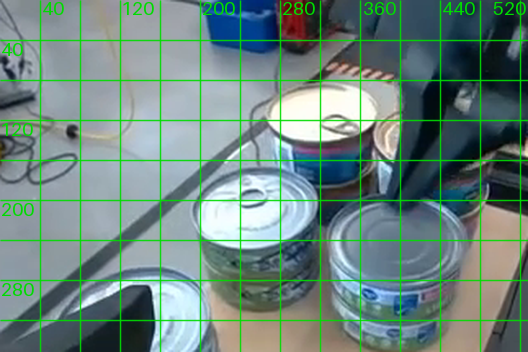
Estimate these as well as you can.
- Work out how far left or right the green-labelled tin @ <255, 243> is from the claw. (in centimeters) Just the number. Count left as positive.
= +4.3
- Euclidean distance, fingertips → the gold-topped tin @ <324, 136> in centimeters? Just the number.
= 27.8
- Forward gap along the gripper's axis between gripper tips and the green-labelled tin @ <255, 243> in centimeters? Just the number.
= 20.6
